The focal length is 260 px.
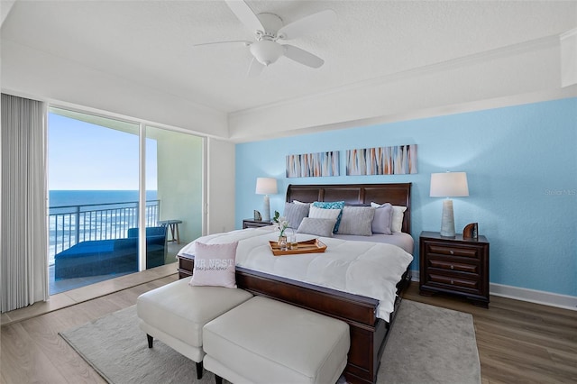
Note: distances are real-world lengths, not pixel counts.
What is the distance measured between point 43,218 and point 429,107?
4844 mm

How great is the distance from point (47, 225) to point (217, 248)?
2276 mm

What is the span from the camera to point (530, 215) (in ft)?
9.84

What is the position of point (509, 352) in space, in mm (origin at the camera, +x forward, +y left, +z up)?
(2086, -1803, -1303)

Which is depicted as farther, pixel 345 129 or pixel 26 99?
pixel 345 129

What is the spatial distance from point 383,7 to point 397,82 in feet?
4.97

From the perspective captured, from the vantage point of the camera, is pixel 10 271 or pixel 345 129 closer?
pixel 10 271

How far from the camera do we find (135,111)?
3693 mm

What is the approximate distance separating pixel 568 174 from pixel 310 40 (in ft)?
10.4

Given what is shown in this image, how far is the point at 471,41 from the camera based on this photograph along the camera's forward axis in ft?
8.32

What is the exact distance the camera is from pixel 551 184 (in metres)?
2.90

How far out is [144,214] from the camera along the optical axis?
405 centimetres

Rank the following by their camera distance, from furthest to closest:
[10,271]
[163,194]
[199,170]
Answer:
1. [199,170]
2. [163,194]
3. [10,271]

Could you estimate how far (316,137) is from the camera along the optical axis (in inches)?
180

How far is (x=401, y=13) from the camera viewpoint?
2152mm

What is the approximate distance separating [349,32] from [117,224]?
3.98m

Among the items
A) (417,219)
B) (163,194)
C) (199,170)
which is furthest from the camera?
(199,170)

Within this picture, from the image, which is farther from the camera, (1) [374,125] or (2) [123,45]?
(1) [374,125]

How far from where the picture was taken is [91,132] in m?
3.55

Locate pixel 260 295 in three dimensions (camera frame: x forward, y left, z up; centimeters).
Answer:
(230, 25, -93)

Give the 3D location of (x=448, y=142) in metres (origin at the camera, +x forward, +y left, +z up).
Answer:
(3.46, -2.16, 0.66)

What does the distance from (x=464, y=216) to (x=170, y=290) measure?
356 cm

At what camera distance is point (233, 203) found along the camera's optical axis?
576 centimetres
